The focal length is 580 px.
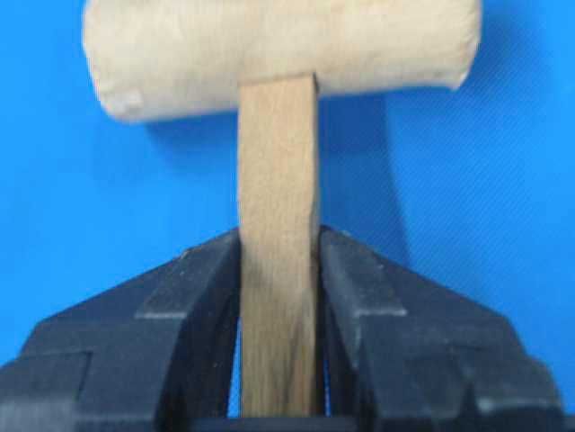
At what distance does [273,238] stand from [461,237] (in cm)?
5.8

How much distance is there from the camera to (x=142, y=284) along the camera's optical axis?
99mm

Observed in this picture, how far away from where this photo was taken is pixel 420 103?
18.0cm

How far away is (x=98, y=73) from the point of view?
6.21 inches

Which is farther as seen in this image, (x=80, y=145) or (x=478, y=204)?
(x=80, y=145)

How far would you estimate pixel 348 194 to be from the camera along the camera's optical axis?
0.570 feet

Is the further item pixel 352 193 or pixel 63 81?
pixel 63 81

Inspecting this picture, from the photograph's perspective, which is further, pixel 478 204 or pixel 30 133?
pixel 30 133

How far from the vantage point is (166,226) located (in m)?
0.183

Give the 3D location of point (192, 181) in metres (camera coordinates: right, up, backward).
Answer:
(-0.029, 0.014, -0.186)

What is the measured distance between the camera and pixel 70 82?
20.8cm

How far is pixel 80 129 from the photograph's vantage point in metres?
0.201

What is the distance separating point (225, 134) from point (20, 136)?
0.252 feet

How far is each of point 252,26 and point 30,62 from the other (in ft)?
0.352

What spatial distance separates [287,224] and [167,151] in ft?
0.226

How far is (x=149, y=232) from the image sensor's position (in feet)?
0.604

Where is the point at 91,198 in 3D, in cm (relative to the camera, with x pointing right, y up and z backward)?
(-6.3, 0.9, -19.2)

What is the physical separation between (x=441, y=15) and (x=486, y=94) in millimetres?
42

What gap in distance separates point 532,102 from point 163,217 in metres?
0.117

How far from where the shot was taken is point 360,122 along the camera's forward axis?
0.180 meters

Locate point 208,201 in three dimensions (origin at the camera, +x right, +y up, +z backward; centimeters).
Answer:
(-2.3, 0.7, -18.2)
